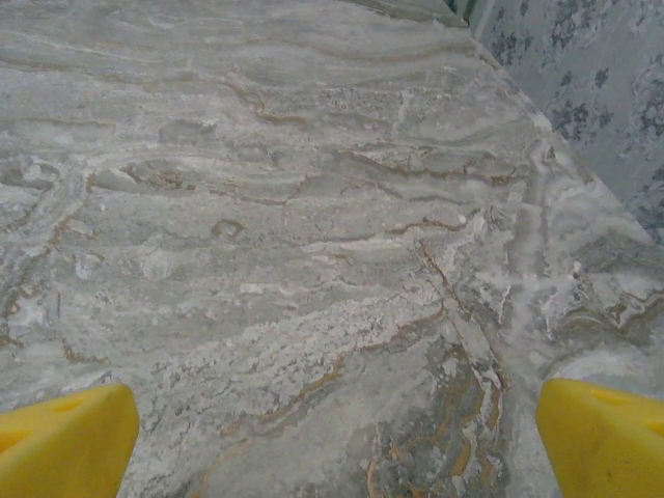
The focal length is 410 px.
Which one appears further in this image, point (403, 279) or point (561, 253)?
point (561, 253)

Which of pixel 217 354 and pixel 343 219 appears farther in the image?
pixel 343 219

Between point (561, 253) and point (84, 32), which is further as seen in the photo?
point (84, 32)

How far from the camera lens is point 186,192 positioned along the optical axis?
0.21 m

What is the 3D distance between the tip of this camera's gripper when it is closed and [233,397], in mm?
73

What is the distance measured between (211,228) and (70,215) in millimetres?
66

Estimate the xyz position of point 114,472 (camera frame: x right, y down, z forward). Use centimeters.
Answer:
(-4.7, 4.8, 8.7)

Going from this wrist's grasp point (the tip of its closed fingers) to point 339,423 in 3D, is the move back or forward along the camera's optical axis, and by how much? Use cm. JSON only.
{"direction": "forward", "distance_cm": 5.8}

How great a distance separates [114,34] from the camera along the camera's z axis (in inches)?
11.28

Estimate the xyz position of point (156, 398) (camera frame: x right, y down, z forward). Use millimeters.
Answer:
(-65, 55, 148)

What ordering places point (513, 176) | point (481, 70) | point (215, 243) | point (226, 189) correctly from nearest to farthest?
point (215, 243) → point (226, 189) → point (513, 176) → point (481, 70)

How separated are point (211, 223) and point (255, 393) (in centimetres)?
8.7

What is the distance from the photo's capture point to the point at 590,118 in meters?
0.33

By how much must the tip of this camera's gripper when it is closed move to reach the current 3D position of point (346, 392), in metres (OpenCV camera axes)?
(0.004, 0.021, 0.065)

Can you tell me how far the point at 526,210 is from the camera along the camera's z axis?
0.23 metres

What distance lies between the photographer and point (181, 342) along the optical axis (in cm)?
16.2

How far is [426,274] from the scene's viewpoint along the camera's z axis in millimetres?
196

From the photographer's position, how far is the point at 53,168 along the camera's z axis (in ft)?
0.68

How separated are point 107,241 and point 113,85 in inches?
4.91

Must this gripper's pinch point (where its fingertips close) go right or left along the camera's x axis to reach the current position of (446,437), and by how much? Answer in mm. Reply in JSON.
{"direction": "right", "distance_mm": 42}

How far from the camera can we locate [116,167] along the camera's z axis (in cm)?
21.2

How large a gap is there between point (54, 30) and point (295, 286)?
0.26 meters

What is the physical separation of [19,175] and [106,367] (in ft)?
0.39

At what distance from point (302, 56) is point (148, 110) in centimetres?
12.1

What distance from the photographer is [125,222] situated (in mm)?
193

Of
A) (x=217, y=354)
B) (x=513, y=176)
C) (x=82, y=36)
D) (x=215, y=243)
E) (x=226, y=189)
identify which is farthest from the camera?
(x=82, y=36)

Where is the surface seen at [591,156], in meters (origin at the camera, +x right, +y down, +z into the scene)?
(0.211, -0.076, 0.328)
